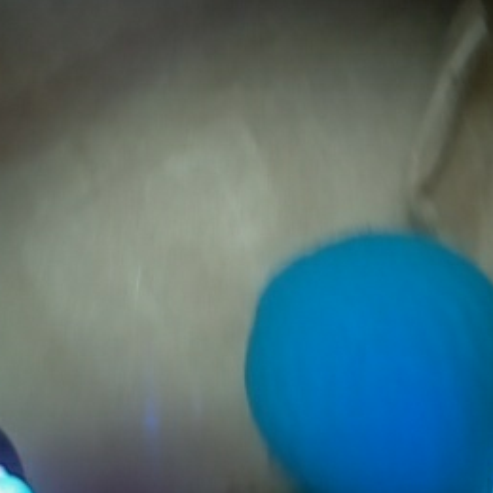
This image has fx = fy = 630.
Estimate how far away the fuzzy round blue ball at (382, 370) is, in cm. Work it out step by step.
Actual size ~ 3.6 cm
Edge pixels: (269, 285), (482, 447)
Size in the image = sqrt((482 - 269)**2 + (447 - 285)**2) = 268 px
Distance from the camera = focal length * actual size / size in the image = 630 * 3.6 / 268 = 8.5 cm
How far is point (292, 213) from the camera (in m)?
0.116
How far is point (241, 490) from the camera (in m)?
0.110
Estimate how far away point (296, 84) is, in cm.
11.8
